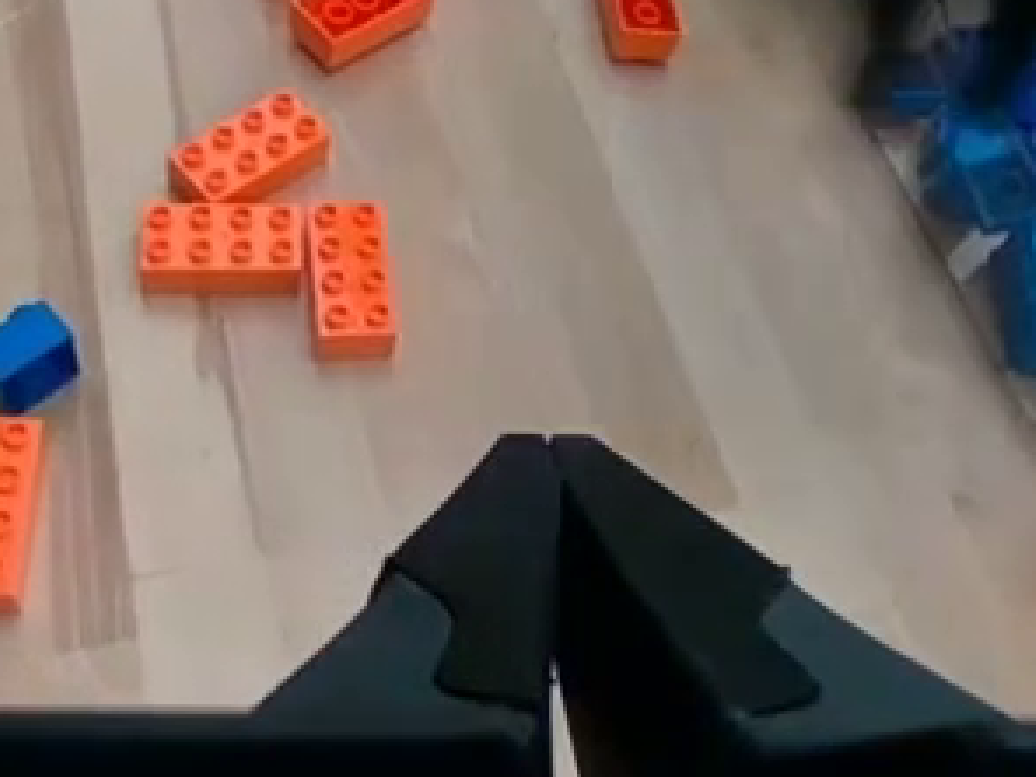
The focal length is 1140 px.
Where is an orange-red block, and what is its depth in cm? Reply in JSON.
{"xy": [642, 26], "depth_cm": 56.4}
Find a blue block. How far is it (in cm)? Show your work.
Location: (19, 351)
Endpoints: (3, 319), (47, 394)
Apparent span = √((47 - 3)² + (394 - 319)²) = 87 px
Real span ≈ 3.2 cm
Depth = focal length · real span / apparent span = 1140 · 3.2 / 87 = 41.9 cm
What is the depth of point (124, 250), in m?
0.466
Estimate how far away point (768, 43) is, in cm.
60.2
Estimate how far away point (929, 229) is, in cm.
54.9
